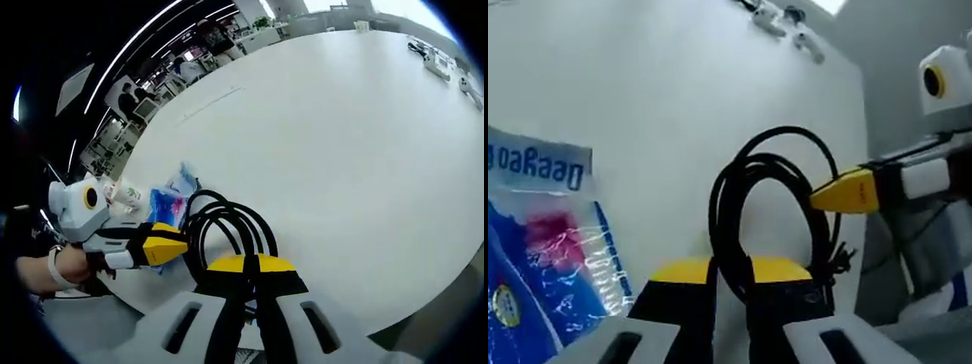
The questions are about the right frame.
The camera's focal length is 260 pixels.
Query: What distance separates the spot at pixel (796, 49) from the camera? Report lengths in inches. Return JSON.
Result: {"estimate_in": 28}
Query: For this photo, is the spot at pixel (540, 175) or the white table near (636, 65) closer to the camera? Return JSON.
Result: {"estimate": "spot at pixel (540, 175)"}
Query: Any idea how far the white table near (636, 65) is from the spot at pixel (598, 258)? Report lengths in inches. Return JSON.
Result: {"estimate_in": 9}
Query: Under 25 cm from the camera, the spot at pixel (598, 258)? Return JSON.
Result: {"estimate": true}
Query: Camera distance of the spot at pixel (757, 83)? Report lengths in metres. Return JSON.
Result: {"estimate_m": 0.38}
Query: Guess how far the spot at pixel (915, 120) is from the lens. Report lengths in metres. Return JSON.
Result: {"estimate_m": 1.72}
